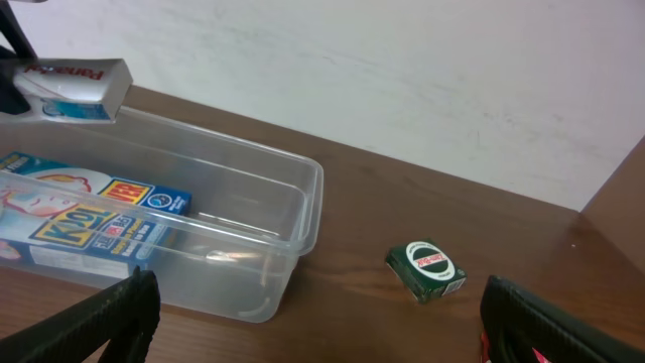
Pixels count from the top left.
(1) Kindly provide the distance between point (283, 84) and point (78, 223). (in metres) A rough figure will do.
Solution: ~0.41 m
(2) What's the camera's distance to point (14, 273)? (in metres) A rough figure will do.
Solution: ~0.24 m
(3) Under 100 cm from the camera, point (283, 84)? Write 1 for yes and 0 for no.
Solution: 1
